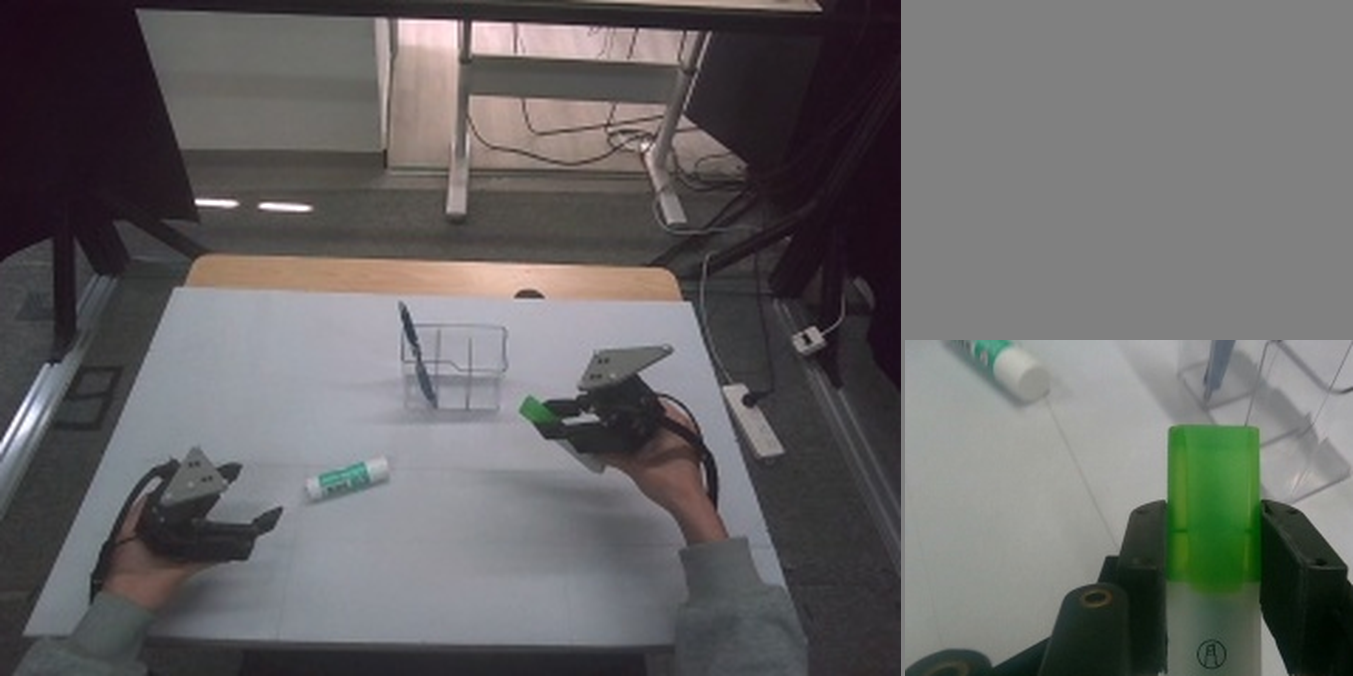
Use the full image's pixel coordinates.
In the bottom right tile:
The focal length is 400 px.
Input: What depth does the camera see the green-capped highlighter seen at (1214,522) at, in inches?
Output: It's roughly 3.5 in from the lens.
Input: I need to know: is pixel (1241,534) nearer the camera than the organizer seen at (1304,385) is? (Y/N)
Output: Y
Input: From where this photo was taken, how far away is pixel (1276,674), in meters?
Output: It's roughly 0.173 m from the lens.
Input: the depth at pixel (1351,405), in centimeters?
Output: That's 15.3 cm.
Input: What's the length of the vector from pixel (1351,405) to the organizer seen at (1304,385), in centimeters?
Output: Estimated: 2.1 cm.
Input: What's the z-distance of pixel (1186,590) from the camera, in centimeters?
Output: Estimated at 8.9 cm.
